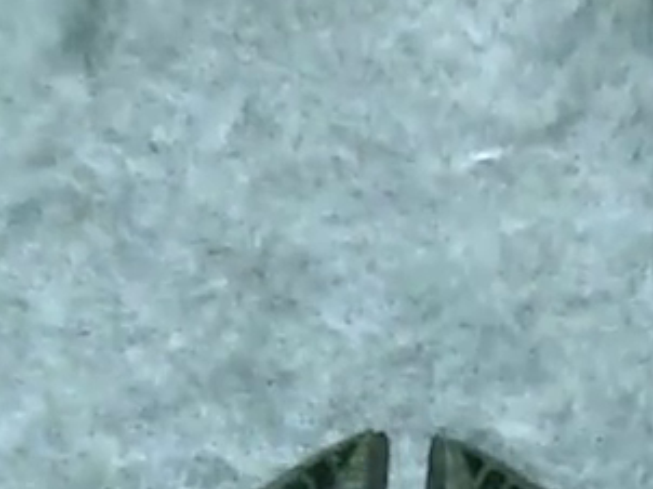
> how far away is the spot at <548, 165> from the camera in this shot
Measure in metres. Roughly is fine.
Approx. 0.14 metres.
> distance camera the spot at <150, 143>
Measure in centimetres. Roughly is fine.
Approx. 15 centimetres.
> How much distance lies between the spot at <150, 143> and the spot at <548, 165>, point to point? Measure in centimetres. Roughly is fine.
Approx. 6 centimetres.
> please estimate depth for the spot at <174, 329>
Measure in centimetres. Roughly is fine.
Approx. 15 centimetres.
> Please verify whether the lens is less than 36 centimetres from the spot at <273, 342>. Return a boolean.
True
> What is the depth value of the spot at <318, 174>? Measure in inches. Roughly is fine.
Approx. 6 inches.
